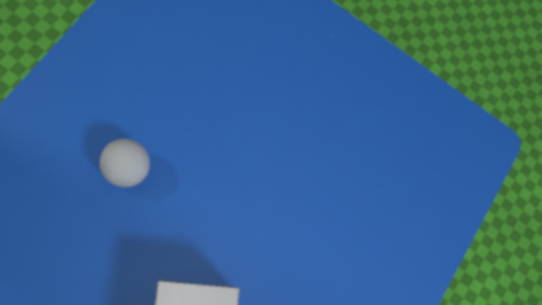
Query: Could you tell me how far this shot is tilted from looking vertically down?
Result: 20 degrees
